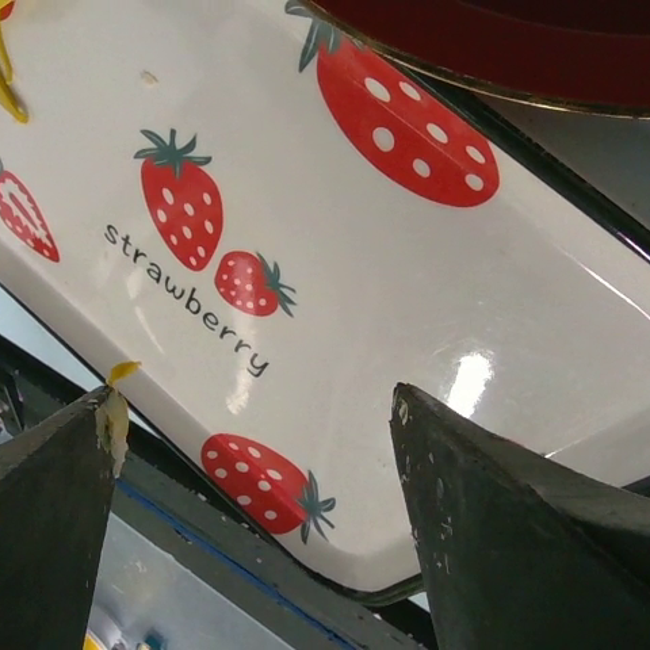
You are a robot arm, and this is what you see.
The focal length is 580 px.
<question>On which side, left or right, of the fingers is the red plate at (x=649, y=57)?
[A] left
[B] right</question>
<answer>[B] right</answer>
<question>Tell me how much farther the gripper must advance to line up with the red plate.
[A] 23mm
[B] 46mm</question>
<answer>[B] 46mm</answer>
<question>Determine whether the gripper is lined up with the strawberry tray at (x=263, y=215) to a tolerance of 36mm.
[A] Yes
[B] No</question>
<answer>[A] Yes</answer>
